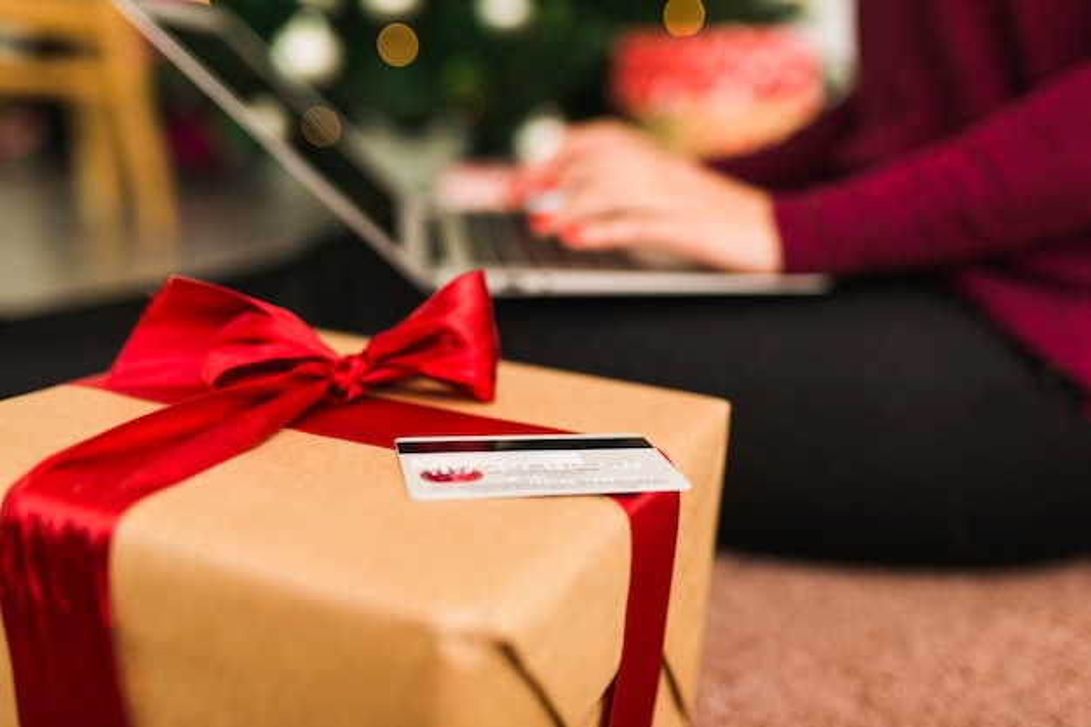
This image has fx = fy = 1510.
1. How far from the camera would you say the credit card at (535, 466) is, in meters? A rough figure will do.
I'd estimate 0.44 m.
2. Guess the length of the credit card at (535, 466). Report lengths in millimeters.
Around 83 mm, longest side.
